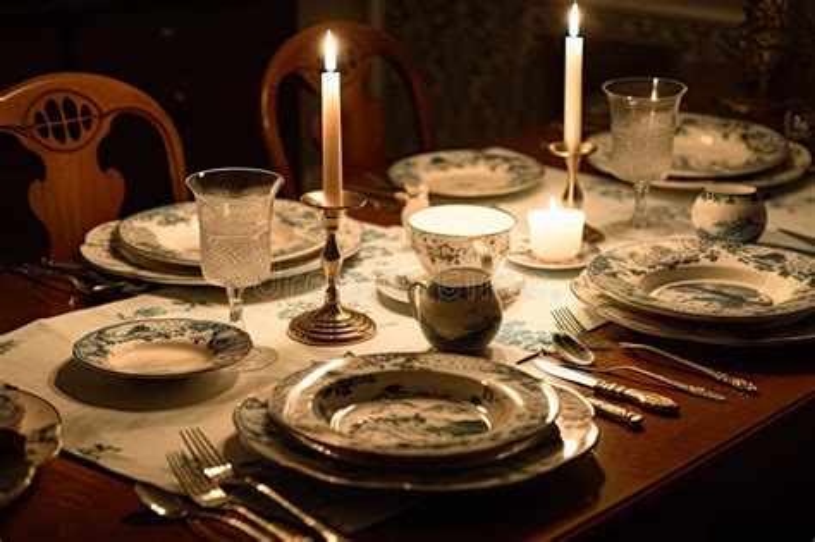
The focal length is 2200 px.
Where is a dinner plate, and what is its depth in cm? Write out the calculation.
Pixel: (408, 477)
Edges: (250, 449), (594, 443)
Size in the image = √((594 − 250)² + (449 − 443)²) = 344 px
Actual size ≈ 24.3 cm
Distance = focal length × actual size / size in the image = 2200 × 24.3 / 344 = 155.4 cm
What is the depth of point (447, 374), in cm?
166.4
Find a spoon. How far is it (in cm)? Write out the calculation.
Pixel: (588, 362)
Edges: (552, 344), (724, 400)
Size in the image = √((724 − 552)² + (400 − 344)²) = 181 px
Actual size ≈ 14.7 cm
Distance = focal length × actual size / size in the image = 2200 × 14.7 / 181 = 178.7 cm
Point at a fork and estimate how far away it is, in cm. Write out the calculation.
Pixel: (599, 343)
Edges: (552, 317), (757, 389)
Size in the image = √((757 − 552)² + (389 − 317)²) = 217 px
Actual size ≈ 18.4 cm
Distance = focal length × actual size / size in the image = 2200 × 18.4 / 217 = 186.5 cm
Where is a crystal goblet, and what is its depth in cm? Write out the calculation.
Pixel: (236, 236)
Edges: (229, 167), (250, 369)
Size in the image = √((250 − 229)² + (369 − 167)²) = 203 px
Actual size ≈ 16.2 cm
Distance = focal length × actual size / size in the image = 2200 × 16.2 / 203 = 175.6 cm
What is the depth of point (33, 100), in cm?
216.5
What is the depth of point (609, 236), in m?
2.109
